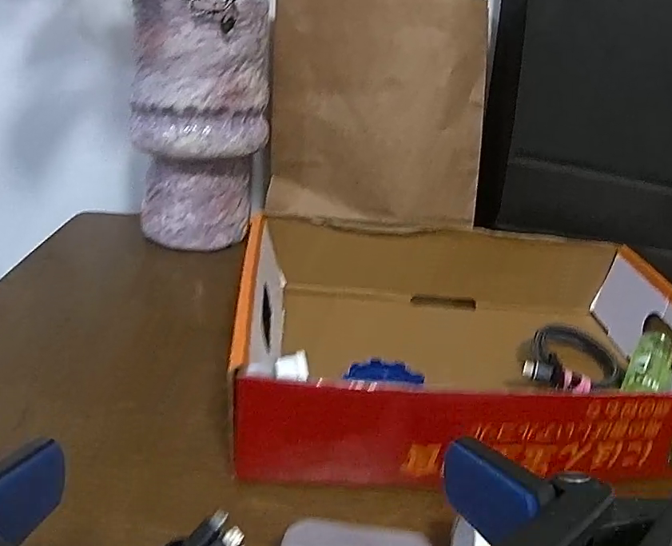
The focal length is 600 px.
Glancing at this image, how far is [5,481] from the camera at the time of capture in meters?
0.10

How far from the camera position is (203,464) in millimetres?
305

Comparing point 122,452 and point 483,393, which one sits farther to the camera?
point 122,452

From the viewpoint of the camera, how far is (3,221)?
0.68 meters

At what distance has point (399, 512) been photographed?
11.35 inches

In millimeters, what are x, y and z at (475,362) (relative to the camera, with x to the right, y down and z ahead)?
(105, 66, 438)

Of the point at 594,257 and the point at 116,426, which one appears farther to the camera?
the point at 594,257

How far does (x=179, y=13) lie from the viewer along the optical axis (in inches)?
17.93

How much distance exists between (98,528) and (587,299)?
452 mm

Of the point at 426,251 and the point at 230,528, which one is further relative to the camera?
the point at 426,251

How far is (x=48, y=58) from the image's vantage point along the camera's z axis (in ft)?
1.95

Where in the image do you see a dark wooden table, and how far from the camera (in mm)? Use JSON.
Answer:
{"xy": [114, 336], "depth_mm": 410}

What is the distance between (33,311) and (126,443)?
0.18 meters

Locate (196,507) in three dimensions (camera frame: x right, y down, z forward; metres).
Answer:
(-0.068, 0.117, 0.275)

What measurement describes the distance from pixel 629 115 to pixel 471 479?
18.95 inches

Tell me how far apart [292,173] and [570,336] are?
306mm

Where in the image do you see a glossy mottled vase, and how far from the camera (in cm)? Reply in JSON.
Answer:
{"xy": [198, 113], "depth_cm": 49.4}

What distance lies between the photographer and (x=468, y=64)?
1.754ft

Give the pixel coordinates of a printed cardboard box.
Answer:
(495, 436)

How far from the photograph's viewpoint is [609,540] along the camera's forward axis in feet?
0.28
